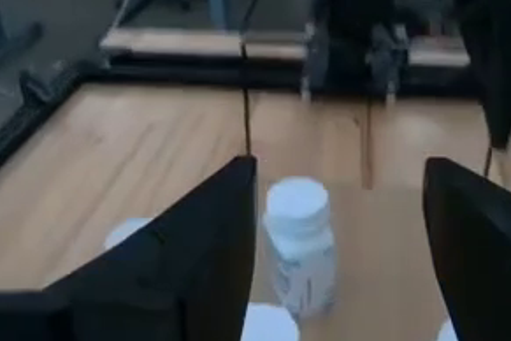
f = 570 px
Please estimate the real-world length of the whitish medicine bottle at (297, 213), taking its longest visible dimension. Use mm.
91 mm
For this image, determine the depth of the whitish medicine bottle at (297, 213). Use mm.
349 mm
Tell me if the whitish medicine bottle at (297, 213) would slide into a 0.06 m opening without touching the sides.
yes
